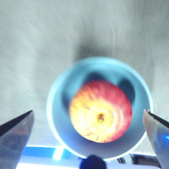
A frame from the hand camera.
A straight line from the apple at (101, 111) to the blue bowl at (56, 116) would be 60 millimeters long.
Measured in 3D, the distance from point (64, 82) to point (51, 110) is 38 millimeters.
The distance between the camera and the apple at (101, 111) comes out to 179 millimeters.
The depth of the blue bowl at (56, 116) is 203 millimeters.
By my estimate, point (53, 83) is 245 millimeters from the camera.
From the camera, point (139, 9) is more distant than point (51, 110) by 30 millimeters.
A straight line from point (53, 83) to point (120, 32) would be 125 millimeters long.
